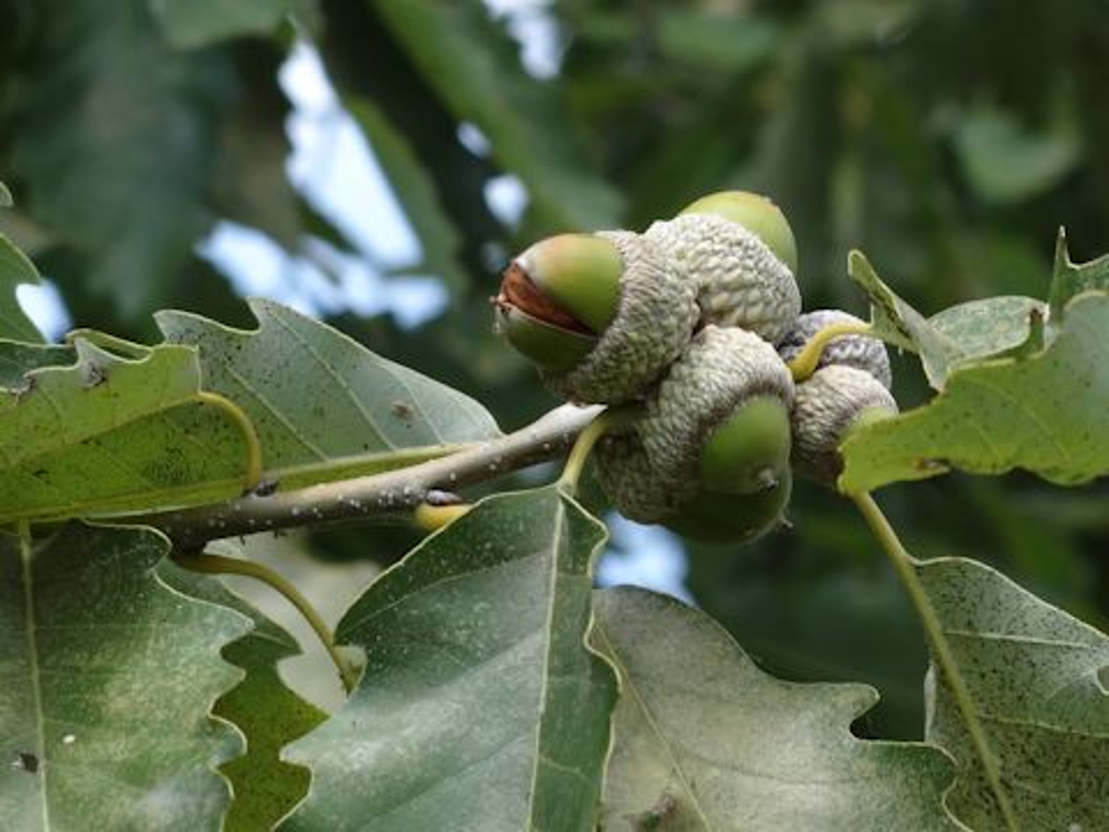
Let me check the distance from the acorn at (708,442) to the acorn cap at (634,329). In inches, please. approximately 0.6 inches
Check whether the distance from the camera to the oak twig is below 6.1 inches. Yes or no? no
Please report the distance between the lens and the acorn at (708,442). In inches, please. approximately 14.1 inches
